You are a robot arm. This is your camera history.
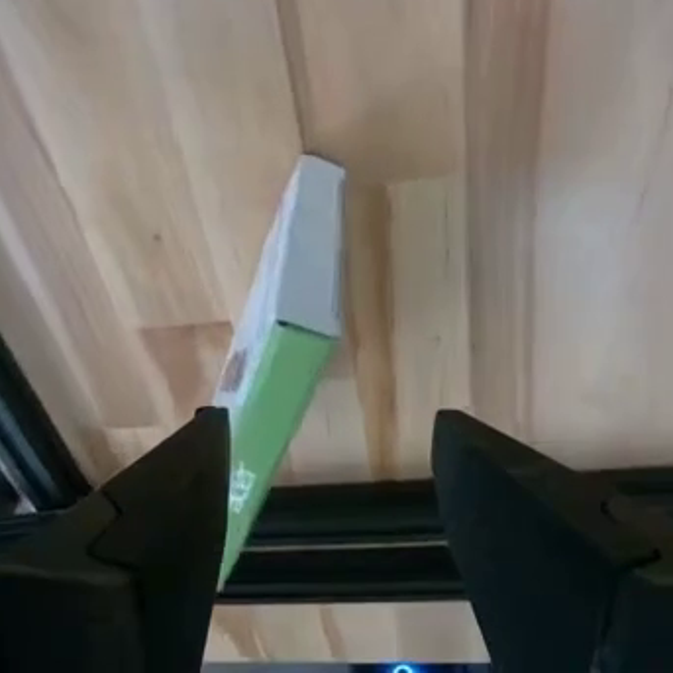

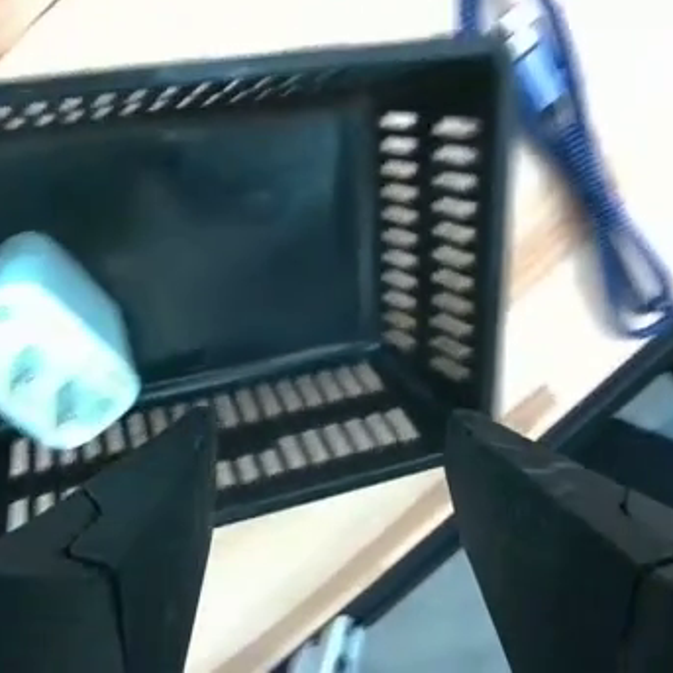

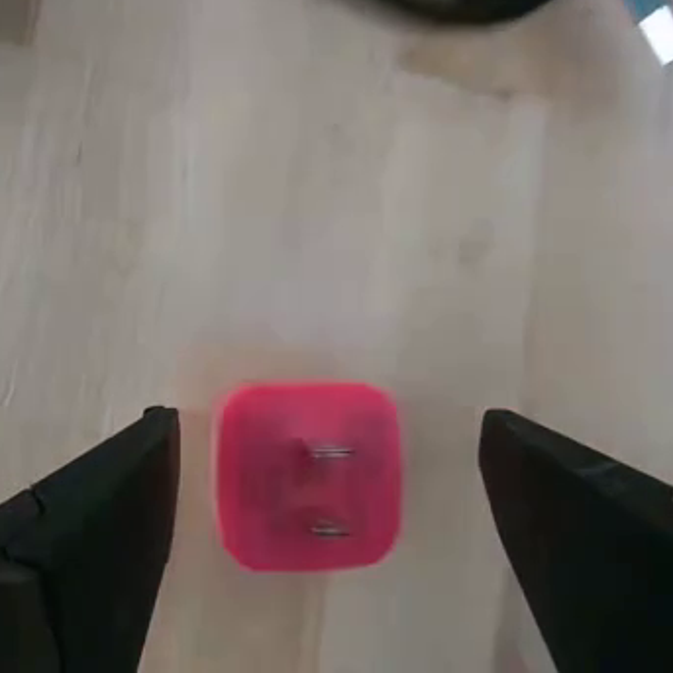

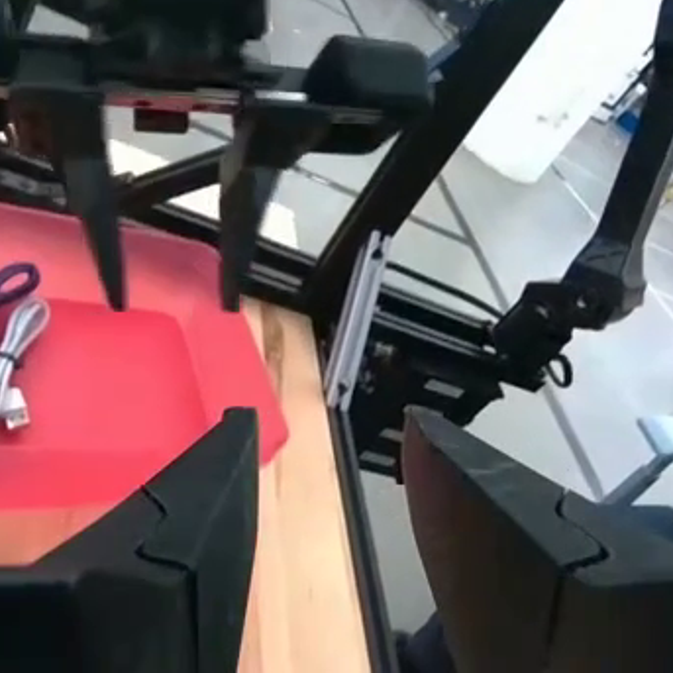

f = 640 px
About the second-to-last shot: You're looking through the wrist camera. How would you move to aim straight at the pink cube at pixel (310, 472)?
Left by 0.4 centimeters; down by 0.7 centimeters

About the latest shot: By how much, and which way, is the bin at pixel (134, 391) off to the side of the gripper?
Left by 10.5 centimeters

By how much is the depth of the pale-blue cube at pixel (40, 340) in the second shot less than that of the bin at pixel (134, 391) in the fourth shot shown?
28.6 centimeters

